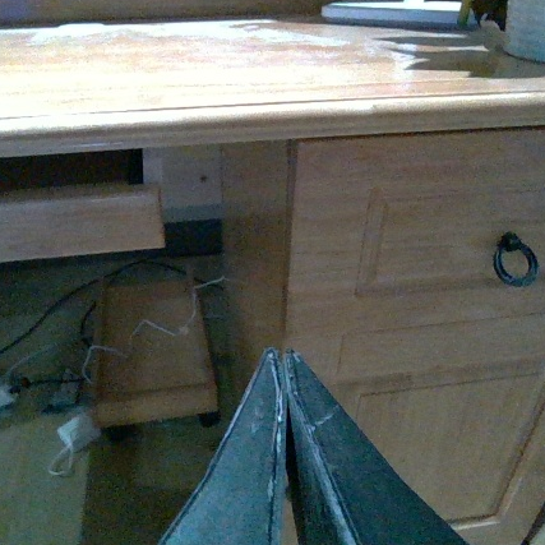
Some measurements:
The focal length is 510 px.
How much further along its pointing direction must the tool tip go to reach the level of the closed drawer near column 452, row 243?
30.4cm

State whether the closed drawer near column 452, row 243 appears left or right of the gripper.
right

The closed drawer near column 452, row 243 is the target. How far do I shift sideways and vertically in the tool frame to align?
right: 17.6cm, then down: 13.8cm

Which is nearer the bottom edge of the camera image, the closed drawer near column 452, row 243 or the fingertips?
the fingertips

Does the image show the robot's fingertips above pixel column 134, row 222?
no

